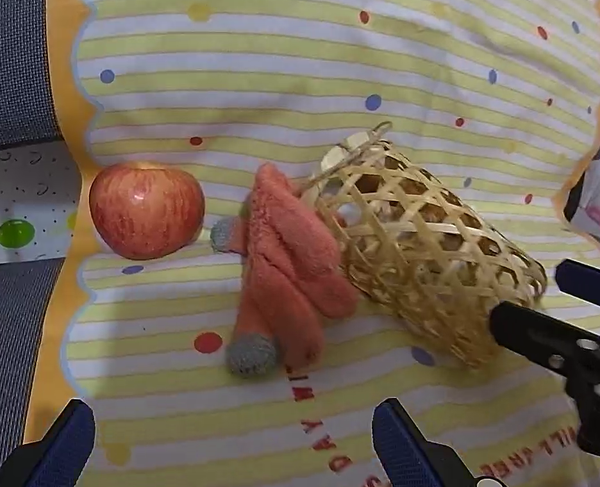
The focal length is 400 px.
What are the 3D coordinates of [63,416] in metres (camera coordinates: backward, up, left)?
(-0.083, -0.045, 0.061)

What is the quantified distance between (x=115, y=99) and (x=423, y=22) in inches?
9.09

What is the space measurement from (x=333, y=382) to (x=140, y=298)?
12.4 cm

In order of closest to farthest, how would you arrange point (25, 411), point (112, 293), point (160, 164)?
1. point (25, 411)
2. point (112, 293)
3. point (160, 164)

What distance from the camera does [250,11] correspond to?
0.730ft

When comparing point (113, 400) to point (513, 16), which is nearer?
point (113, 400)

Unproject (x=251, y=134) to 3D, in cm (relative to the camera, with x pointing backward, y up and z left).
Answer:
(-27.7, 7.9, 3.3)

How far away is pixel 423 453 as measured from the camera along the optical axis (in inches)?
3.30

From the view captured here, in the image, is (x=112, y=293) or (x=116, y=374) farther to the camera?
(x=112, y=293)

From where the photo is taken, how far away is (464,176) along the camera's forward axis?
0.379m

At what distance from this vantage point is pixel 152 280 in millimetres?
237

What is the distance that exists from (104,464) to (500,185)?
439 millimetres

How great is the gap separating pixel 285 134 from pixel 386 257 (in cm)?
13.0

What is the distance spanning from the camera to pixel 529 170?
15.69 inches

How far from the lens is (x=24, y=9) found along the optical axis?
177 mm

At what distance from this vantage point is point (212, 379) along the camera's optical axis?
182 millimetres

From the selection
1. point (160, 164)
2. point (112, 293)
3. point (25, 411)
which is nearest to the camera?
point (25, 411)

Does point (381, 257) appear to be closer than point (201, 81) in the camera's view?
Yes

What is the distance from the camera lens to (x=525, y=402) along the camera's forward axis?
18.0 centimetres

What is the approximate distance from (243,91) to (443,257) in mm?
166

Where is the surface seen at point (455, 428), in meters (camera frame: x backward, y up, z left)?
(-0.162, -0.082, -0.076)

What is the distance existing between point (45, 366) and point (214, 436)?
10.1 cm

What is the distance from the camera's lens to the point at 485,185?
1.298 feet
